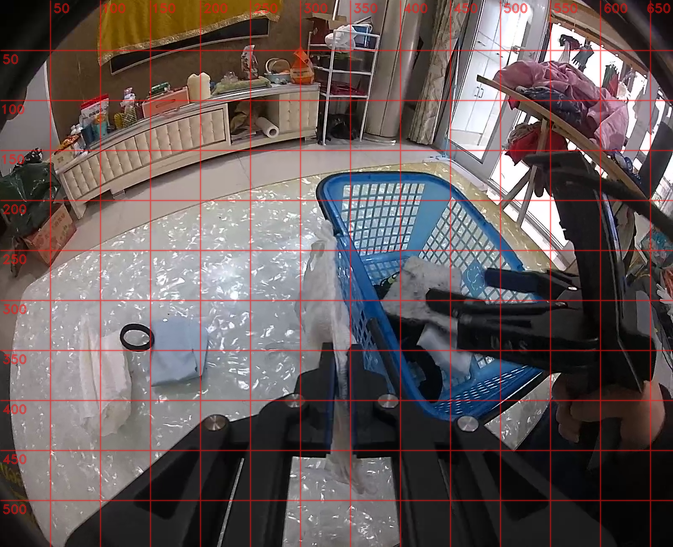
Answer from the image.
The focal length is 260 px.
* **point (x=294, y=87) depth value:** 45 in
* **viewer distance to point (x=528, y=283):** 7 in
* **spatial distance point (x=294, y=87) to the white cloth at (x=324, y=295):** 61 in
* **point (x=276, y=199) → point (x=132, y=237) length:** 11 in
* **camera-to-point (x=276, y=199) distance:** 17 in
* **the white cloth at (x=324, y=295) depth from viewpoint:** 5 in
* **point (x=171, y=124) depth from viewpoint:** 38 in
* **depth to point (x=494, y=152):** 55 in
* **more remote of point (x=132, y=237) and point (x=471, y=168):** point (x=471, y=168)
